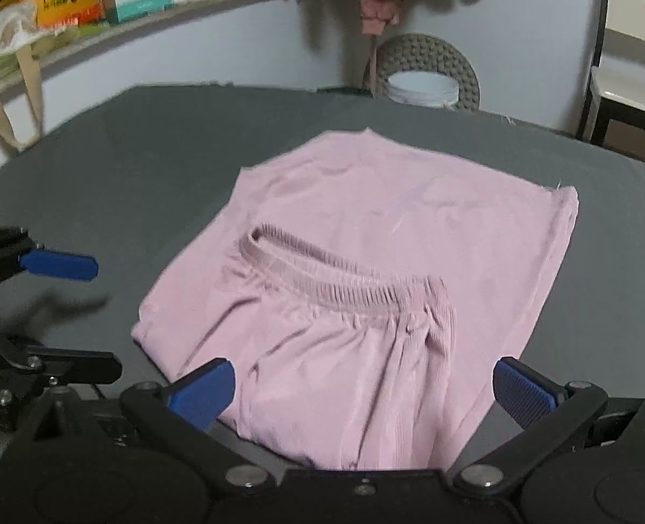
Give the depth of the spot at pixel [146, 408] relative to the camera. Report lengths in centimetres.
about 7.8 centimetres

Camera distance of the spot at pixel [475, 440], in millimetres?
about 186 millimetres

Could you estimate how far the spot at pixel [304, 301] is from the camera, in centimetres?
about 24.6 centimetres

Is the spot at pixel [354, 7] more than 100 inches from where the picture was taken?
nope

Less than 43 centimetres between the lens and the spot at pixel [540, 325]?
yep

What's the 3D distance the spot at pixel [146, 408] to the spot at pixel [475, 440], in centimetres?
about 17.2 centimetres

